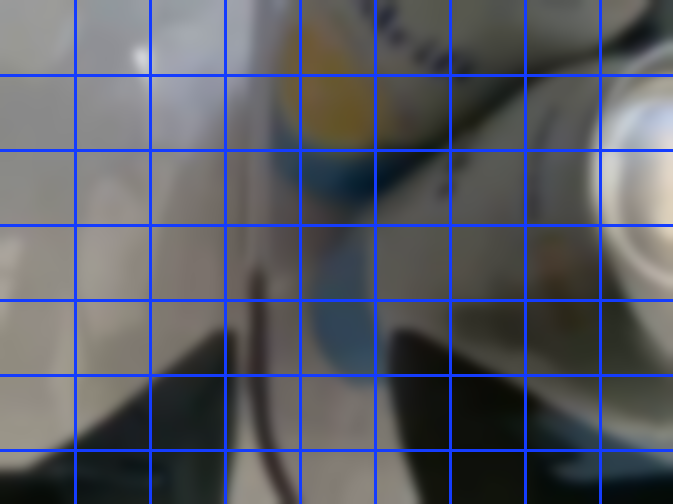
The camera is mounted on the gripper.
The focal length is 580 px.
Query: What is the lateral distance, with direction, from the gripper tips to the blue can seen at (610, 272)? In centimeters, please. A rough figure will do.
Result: right 4
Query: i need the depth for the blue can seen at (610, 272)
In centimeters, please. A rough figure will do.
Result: 8
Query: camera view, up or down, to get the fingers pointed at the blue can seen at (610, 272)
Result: up
